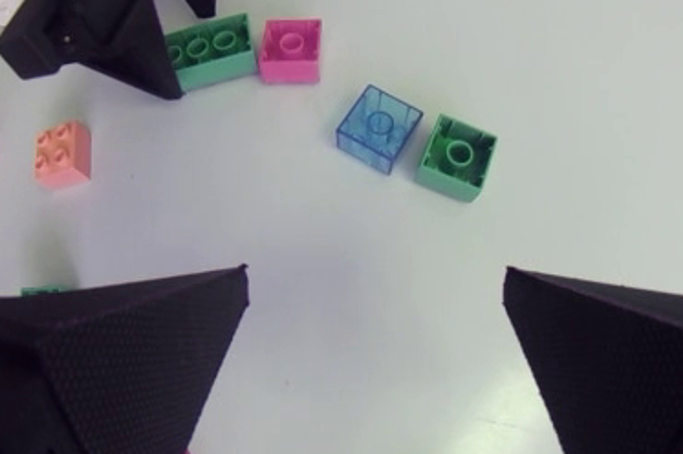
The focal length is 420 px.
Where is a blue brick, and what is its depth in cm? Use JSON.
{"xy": [374, 130], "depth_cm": 19.9}
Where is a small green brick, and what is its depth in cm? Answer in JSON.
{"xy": [460, 147], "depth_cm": 19.9}
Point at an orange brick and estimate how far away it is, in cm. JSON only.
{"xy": [61, 143], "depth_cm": 18.4}
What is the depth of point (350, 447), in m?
0.161
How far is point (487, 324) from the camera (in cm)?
18.7
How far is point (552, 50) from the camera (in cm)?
25.4
